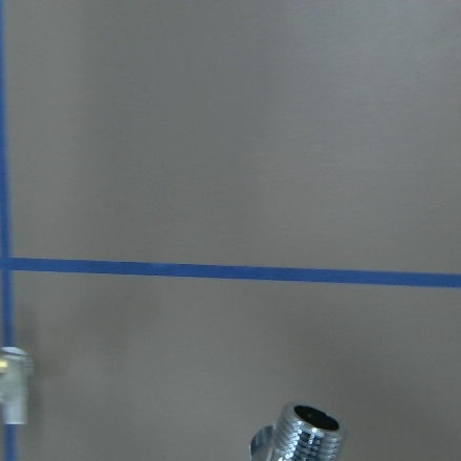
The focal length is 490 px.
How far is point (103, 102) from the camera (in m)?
0.37
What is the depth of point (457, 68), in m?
0.34
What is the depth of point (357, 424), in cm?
35.9
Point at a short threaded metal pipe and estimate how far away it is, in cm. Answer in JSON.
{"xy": [299, 444], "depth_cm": 14.7}
